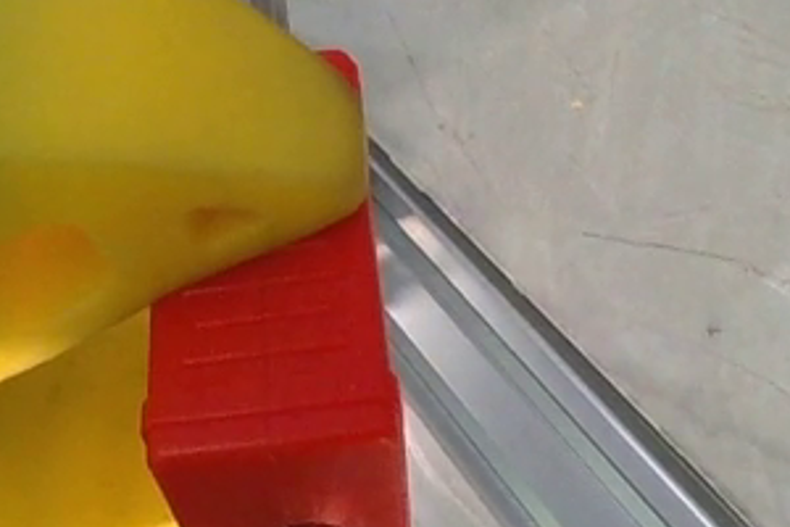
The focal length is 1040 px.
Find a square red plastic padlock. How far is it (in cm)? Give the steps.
Position in the image: (272, 422)
Opposite edges: (148, 448), (402, 405)
Size in the image = √((402 − 148)² + (448 − 405)²) = 258 px
True size ≈ 2.0 cm
Depth = focal length × true size ÷ size in the image = 1040 × 2.0 ÷ 258 = 8.1 cm
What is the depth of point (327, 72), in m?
0.09
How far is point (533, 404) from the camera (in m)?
0.32
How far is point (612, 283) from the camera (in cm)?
29.4
